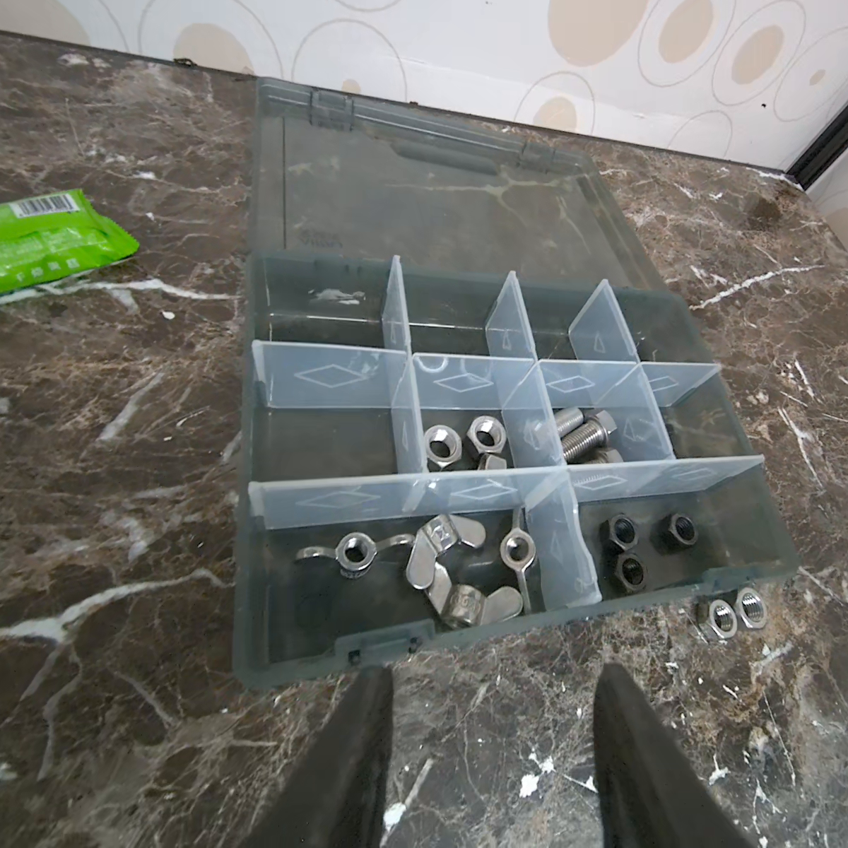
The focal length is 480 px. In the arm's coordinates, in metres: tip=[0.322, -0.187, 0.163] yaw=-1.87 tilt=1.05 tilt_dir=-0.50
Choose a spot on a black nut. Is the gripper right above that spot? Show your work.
Black nut: at (627, 569)
Where the gripper would land: (376, 721)
Error right in the picture ≈ 0.138 m
Error up in the picture ≈ 0.074 m
Picture right, in the arm's axes = (cos(yaw), sin(yaw)) = (cos(-1.87), sin(-1.87)) = (-0.295, -0.956)
Picture up, in the arm's axes = (-sin(yaw), cos(yaw)) = (0.956, -0.295)
Move = error right × picture right + error up × picture up = 0.138 × (-0.295, -0.956) + 0.074 × (0.956, -0.295) = (0.030, -0.154) m
New position = tip + move = (0.322, -0.187) + (0.030, -0.154) = (0.352, -0.341) m
Distance to move = √(0.030² + (-0.154)²) = 0.157 m
Lined up (within 0.02 m)? 0.157 ≥ 0.02, so no
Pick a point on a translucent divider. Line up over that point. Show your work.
Translucent divider: at (598, 333)
Where the gripper would land: (376, 721)
Error right in the picture ≈ 0.119 m
Error up in the picture ≈ 0.216 m
Picture right, in the arm's axes = (cos(yaw), sin(yaw)) = (cos(-1.87), sin(-1.87)) = (-0.295, -0.956)
Picture up, in the arm's axes = (-sin(yaw), cos(yaw)) = (0.956, -0.295)
Move = error right × picture right + error up × picture up = 0.119 × (-0.295, -0.956) + 0.216 × (0.956, -0.295) = (0.171, -0.177) m
New position = tip + move = (0.322, -0.187) + (0.171, -0.177) = (0.493, -0.364) m
Distance to move = √(0.171² + (-0.177)²) = 0.246 m
Already lined up (within 0.02 m)? 0.246 ≥ 0.02, so no
